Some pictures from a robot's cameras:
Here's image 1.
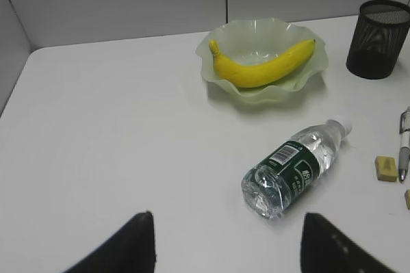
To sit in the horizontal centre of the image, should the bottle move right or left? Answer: left
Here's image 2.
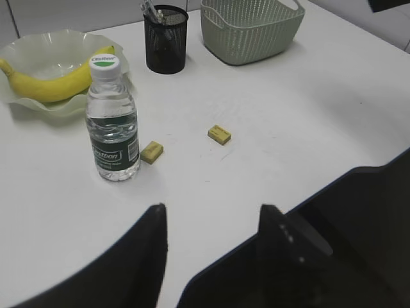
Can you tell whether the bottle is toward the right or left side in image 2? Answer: left
